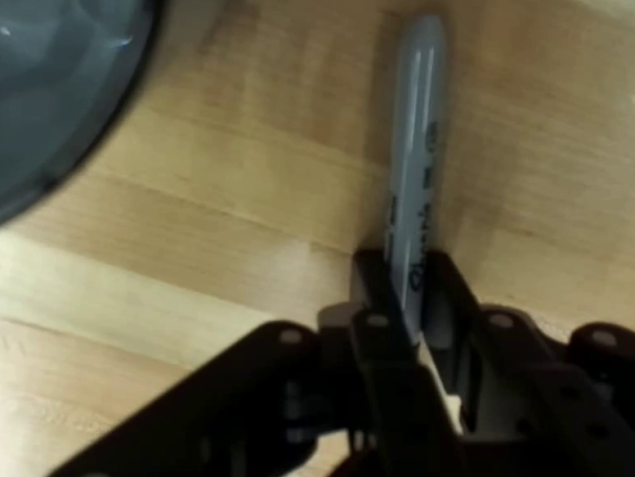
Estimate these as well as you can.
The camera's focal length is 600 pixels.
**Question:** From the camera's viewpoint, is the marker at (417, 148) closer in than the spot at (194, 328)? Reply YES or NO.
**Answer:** YES

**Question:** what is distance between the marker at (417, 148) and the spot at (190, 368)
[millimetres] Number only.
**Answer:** 94

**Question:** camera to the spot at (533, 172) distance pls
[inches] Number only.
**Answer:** 6.2

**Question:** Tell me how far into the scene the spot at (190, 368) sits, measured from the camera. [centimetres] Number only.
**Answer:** 18.1

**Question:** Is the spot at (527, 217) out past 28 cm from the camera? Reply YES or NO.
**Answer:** NO

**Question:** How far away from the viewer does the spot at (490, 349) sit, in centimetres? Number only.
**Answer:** 11.9

